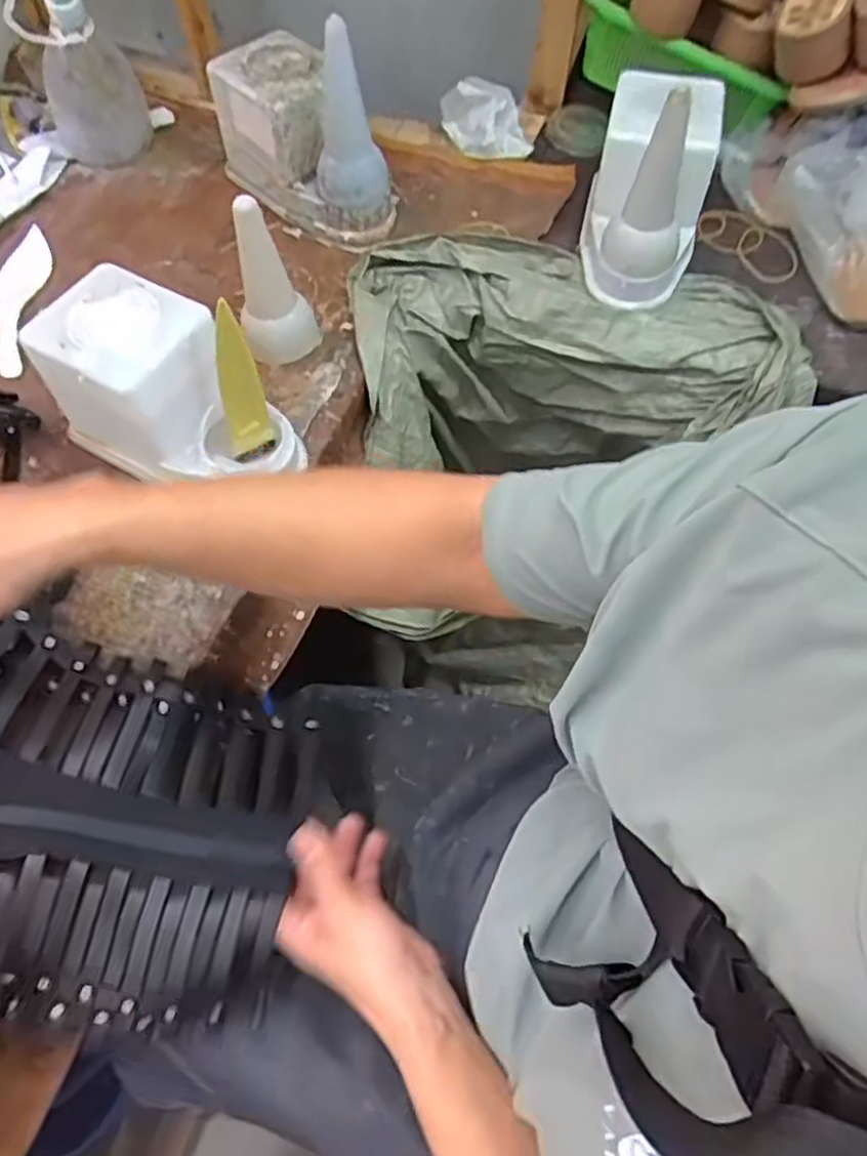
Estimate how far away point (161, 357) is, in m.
0.53
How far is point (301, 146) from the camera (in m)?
0.66
